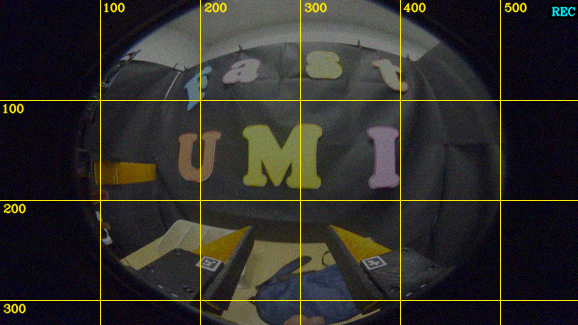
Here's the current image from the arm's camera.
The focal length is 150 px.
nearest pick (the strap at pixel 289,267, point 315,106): The strap at pixel 289,267
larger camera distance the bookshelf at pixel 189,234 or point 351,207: Point 351,207
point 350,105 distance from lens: 57.3 centimeters
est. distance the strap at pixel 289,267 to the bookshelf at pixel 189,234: 42.5 centimeters
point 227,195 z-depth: 69.9 centimeters
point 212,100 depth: 65.7 centimeters
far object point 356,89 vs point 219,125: Point 219,125
